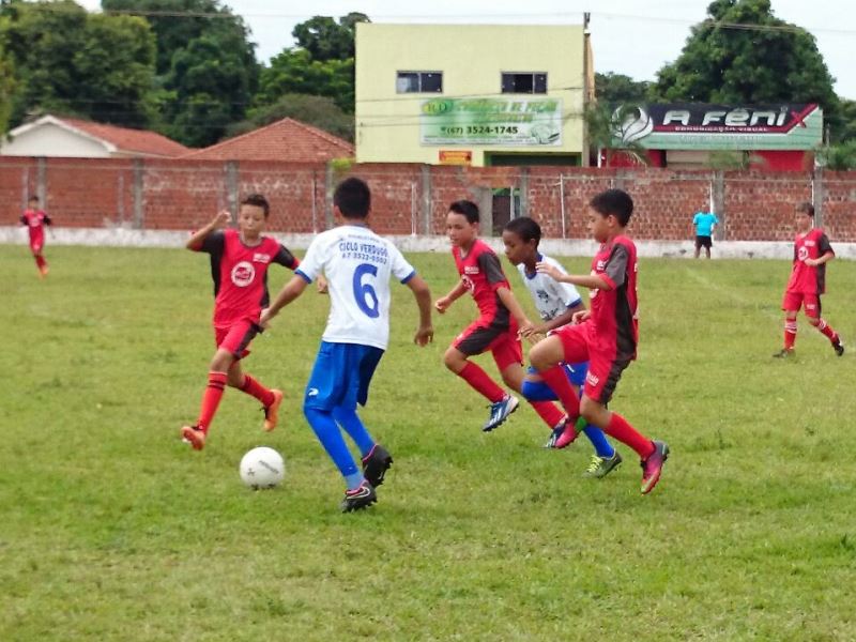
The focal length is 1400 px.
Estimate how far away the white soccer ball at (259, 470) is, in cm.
784.6
